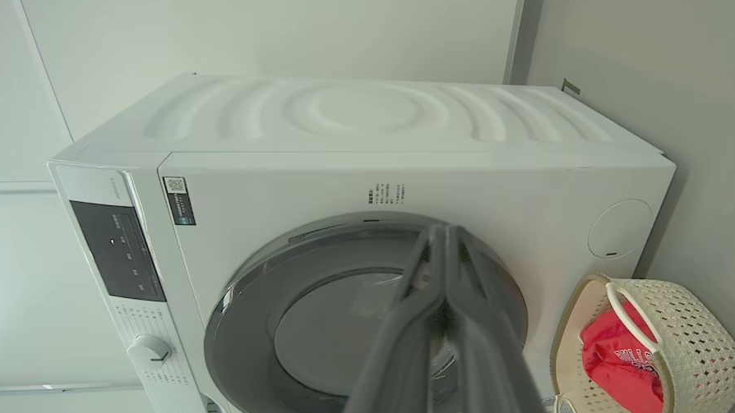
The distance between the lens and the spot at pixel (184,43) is 100.0 cm.
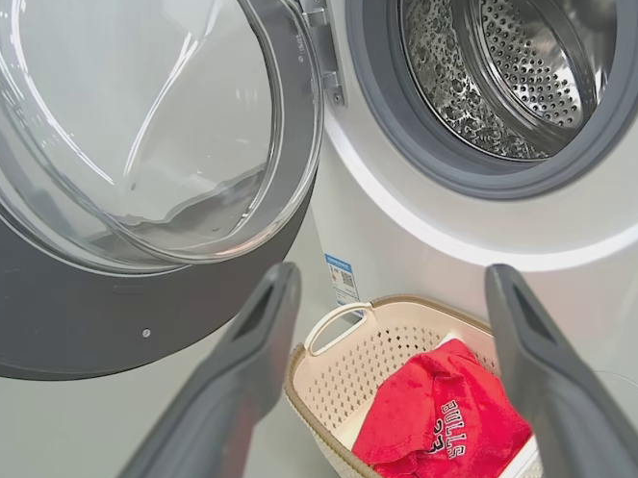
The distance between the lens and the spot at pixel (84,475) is 65.1 cm.
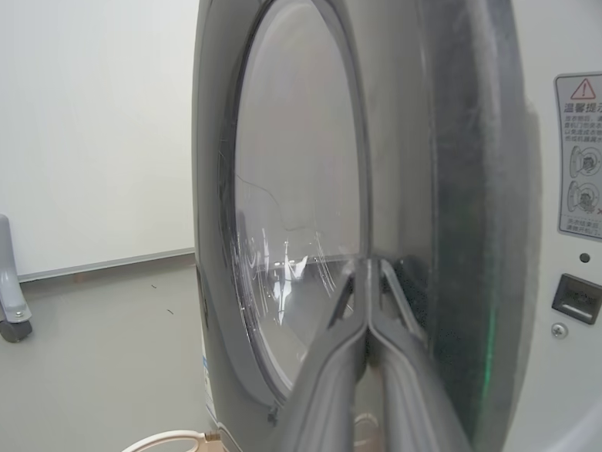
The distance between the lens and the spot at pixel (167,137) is 115.4 cm.
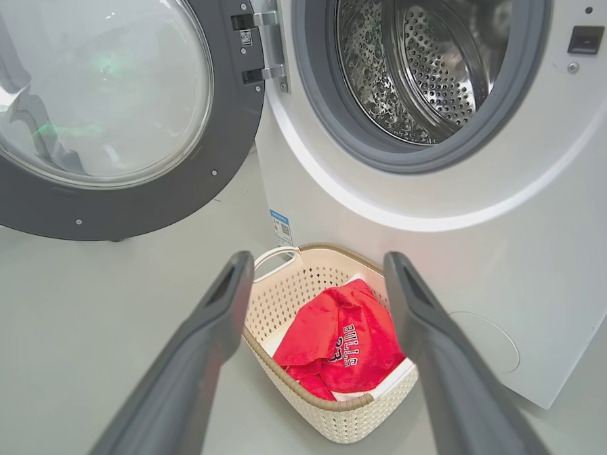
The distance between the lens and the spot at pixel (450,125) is 67.0 cm.
